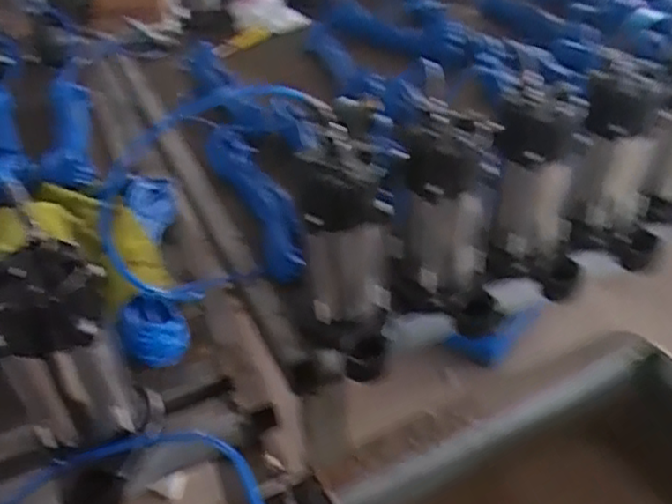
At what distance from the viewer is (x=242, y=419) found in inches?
29.91

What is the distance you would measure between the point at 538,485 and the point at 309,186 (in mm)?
418

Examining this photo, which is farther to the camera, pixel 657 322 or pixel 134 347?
pixel 657 322

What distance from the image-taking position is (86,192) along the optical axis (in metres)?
1.104

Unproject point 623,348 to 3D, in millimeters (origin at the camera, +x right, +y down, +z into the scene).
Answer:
(340, 114, 802)

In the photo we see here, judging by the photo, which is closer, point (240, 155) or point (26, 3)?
point (240, 155)

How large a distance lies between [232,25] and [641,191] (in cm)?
107.3

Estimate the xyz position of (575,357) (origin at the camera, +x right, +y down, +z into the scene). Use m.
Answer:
(0.280, 0.123, 0.792)

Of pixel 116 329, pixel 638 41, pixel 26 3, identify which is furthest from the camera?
pixel 26 3

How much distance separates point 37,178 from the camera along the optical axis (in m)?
1.128

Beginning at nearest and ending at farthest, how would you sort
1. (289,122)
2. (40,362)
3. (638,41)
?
(40,362) < (638,41) < (289,122)

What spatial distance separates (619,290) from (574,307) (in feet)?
0.748

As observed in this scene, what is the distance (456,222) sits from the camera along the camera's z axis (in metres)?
0.785

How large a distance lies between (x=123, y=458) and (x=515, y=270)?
523mm

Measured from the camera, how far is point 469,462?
737 millimetres

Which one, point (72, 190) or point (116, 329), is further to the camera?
point (72, 190)

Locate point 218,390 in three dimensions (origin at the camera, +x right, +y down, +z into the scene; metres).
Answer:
(-0.135, 0.159, 0.777)

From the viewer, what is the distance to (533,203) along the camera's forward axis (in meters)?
0.833

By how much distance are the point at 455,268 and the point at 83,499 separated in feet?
1.570

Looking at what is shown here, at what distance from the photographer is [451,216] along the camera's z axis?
0.778m

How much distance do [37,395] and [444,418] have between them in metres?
0.402

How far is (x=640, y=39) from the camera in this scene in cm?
90.4

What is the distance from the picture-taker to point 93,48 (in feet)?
5.351
